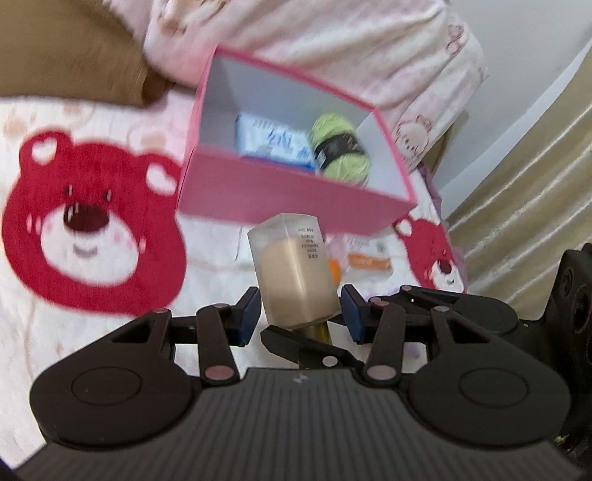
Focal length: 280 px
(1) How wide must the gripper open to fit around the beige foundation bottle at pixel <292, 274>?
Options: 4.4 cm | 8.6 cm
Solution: 4.4 cm
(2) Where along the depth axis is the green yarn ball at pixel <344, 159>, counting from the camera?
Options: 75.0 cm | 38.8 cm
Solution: 38.8 cm
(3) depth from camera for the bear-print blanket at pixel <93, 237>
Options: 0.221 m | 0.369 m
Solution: 0.221 m
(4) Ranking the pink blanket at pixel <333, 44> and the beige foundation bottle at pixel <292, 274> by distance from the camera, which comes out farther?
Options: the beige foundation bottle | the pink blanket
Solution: the pink blanket
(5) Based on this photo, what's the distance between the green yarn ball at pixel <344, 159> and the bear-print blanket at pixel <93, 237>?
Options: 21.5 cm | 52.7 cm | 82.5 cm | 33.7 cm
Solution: 33.7 cm
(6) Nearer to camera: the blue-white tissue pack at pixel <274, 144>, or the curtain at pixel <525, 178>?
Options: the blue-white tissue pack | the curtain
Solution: the blue-white tissue pack
